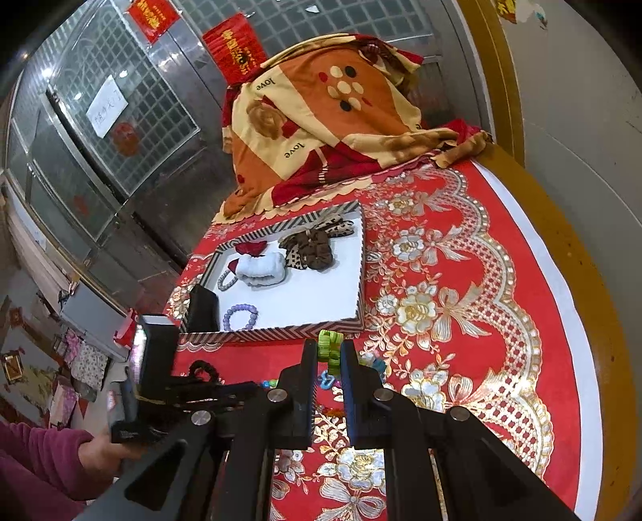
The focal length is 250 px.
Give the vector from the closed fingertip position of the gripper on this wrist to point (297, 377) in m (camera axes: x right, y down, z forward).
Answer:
(-0.011, 0.000, -0.037)

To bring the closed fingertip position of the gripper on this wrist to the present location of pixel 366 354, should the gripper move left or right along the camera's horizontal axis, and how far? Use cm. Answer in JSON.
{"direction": "right", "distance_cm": 4.7}

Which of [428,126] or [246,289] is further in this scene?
[428,126]

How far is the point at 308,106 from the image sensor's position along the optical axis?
52.2 cm

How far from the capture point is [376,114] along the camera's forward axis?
1.588 feet

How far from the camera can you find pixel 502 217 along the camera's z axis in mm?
287

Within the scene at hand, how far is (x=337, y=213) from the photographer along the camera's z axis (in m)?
0.394

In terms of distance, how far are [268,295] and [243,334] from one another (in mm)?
89

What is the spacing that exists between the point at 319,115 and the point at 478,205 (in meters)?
0.445

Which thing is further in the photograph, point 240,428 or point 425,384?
point 425,384

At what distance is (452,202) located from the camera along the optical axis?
0.352 m

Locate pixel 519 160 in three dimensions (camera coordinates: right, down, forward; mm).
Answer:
(661, -417, 557)

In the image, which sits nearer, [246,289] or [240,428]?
[240,428]

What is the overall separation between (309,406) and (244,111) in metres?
0.744

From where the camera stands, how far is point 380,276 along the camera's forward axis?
0.326m

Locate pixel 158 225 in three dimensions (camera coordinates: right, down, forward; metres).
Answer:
(-0.901, -0.323, 1.108)

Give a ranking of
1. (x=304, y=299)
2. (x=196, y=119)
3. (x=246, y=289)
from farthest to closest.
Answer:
(x=196, y=119), (x=246, y=289), (x=304, y=299)

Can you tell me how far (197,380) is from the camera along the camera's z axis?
0.251 m

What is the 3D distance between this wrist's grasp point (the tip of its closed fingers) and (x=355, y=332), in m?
0.160

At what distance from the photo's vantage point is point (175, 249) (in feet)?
4.112

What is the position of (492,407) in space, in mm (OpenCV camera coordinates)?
(156, 114, 169)

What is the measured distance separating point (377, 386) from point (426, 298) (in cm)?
21.4

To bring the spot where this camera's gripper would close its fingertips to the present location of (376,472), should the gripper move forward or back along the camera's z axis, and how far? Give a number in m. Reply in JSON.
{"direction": "forward", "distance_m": 0.050}

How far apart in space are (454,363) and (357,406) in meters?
0.187

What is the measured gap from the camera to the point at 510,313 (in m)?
0.213

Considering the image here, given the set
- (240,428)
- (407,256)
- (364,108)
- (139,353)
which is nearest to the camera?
(240,428)

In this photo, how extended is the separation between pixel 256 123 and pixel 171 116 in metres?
0.449
